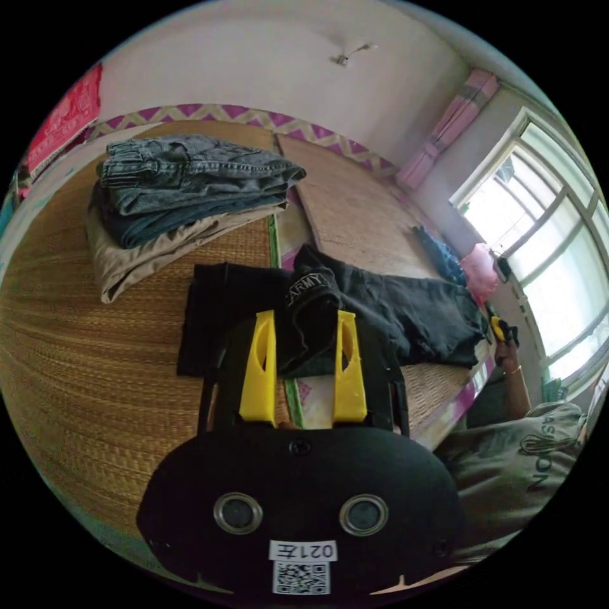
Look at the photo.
how about the surface at (225,167), is it farther than 15 cm from the camera
Yes
checking depth order, the surface at (223,186) or the surface at (361,290) nearer the camera? Reply in plain English.
The surface at (223,186) is nearer.
Guess how far the surface at (369,311) is from the lens. Reply in plain English.
The depth is 31.9 cm.
Identify whichever of the surface at (253,328) and the surface at (373,229) lies farther from the camera. Reply in plain English.
My answer is the surface at (373,229).
What's the distance to the surface at (381,243) from the camera position? Reply in plain English.
Depth: 51.9 cm.
